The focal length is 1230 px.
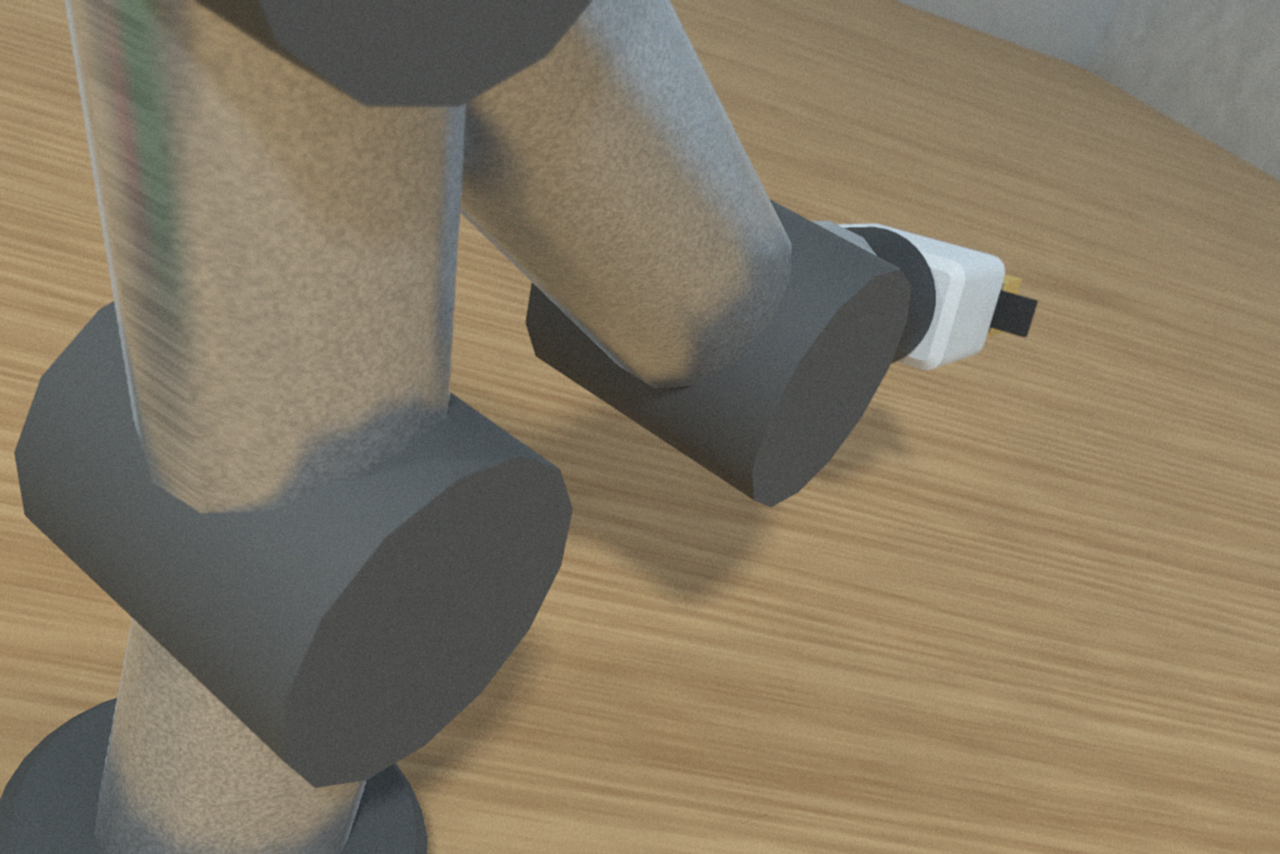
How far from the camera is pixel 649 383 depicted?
1.122ft

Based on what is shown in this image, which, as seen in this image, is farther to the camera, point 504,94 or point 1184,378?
point 1184,378

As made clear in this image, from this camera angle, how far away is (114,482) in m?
0.236

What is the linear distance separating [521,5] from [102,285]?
1.570 feet

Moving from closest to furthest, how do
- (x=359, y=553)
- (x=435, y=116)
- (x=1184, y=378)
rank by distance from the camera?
1. (x=435, y=116)
2. (x=359, y=553)
3. (x=1184, y=378)

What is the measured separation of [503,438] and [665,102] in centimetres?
7.3

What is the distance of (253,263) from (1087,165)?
6.586 ft

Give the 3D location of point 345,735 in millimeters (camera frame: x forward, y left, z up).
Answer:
(240, 57, -60)

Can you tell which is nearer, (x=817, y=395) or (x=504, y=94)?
(x=504, y=94)

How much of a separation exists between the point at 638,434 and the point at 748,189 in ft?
1.161

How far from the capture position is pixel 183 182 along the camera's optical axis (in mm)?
179

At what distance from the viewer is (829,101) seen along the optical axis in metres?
1.703

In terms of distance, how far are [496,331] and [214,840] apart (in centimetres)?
44.3

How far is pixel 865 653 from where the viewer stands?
52.9 cm

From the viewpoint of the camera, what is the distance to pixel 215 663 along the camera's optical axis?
0.228m

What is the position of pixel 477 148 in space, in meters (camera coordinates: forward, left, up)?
(0.215, 0.028, 0.049)

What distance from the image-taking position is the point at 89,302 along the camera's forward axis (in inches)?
22.33

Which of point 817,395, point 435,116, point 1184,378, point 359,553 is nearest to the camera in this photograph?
point 435,116

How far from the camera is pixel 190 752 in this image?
0.844ft

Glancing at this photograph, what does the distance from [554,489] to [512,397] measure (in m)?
0.373

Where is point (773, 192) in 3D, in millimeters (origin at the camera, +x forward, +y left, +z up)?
(1163, -126, 221)

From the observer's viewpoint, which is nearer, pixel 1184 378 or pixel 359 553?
pixel 359 553

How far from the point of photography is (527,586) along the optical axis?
270 mm
